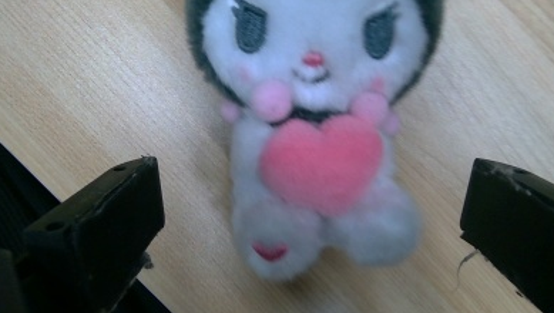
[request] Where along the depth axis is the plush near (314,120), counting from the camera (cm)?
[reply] 8.4 cm
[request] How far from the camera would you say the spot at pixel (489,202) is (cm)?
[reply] 7.7 cm
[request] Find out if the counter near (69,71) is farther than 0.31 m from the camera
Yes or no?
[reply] no
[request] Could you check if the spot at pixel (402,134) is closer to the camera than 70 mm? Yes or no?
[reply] no
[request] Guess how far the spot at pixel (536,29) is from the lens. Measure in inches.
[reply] 4.5 in
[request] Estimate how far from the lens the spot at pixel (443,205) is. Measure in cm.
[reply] 12.4 cm
